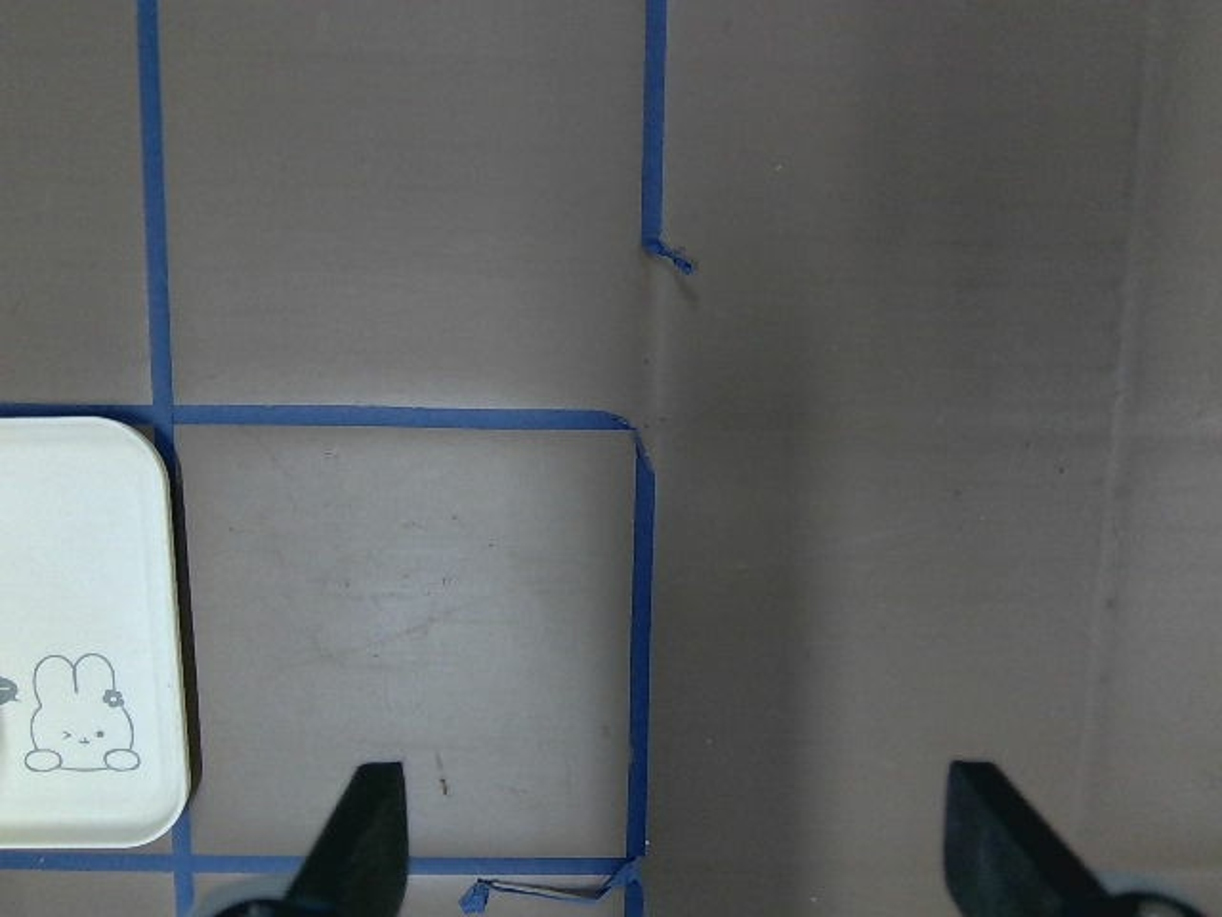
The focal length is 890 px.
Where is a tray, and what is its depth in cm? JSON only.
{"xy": [88, 574], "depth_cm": 44.6}
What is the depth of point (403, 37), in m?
0.418
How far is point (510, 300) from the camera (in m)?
0.435
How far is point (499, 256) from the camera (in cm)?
43.2
